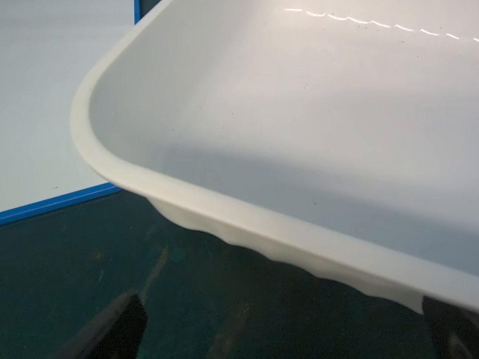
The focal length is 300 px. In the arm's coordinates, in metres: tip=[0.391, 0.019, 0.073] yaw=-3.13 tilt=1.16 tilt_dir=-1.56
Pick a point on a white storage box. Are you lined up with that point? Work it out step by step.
White storage box: at (404, 98)
Spot straight below the gripper: (279, 346)
Offset right in the image ≈ 0.093 m
Offset up in the image ≈ 0.143 m
Image right, in the arm's axes = (cos(yaw), sin(yaw)) = (cos(-3.13), sin(-3.13)) = (-1.000, -0.012)
Image up, in the arm's axes = (-sin(yaw), cos(yaw)) = (0.012, -1.000)
Move = offset right × image right + offset up × image up = 0.093 × (-1.000, -0.012) + 0.143 × (0.012, -1.000) = (-0.091, -0.144) m
Target = tip + move = (0.391, 0.019) + (-0.091, -0.144) = (0.300, -0.125) m
Length of the move = √((-0.091)² + (-0.144)²) = 0.170 m
Lined up (within 0.02 m)? 0.170 ≥ 0.02, so no
